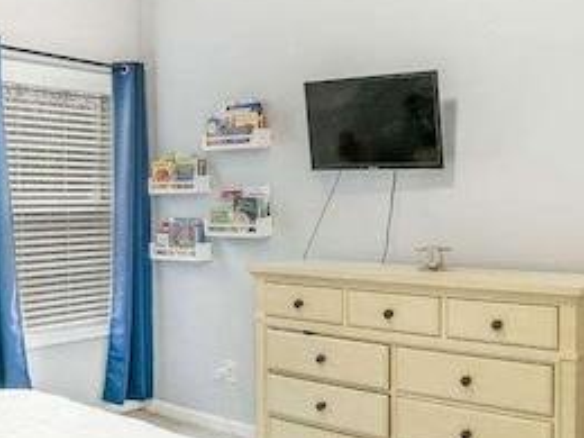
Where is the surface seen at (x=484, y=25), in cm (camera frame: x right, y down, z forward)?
(84, -85, 319)

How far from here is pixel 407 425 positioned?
2.96m

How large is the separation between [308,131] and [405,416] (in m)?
1.49

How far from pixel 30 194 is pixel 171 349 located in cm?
123

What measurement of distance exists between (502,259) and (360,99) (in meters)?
0.97

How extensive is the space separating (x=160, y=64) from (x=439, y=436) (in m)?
2.89

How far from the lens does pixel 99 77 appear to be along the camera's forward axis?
4.59m

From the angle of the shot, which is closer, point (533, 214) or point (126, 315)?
point (533, 214)

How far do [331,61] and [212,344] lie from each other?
5.85 ft

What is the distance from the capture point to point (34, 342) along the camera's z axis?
4.36 m

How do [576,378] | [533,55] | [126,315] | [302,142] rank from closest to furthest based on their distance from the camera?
[576,378], [533,55], [302,142], [126,315]

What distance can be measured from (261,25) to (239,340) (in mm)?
1745

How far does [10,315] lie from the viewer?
4.05 m

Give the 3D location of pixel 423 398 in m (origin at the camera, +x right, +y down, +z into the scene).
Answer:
(0.52, 0.70, 2.91)

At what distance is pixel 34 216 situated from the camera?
4.36 m

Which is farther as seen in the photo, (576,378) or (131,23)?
(131,23)

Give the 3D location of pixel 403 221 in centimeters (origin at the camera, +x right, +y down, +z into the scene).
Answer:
(54, 1, 354)

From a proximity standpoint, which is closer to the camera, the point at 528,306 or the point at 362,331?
the point at 528,306

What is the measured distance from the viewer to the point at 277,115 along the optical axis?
4.07m

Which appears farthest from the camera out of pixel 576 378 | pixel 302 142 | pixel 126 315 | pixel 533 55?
pixel 126 315

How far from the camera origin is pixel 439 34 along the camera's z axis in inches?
132

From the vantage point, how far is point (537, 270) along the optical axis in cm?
306

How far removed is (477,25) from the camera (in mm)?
3213
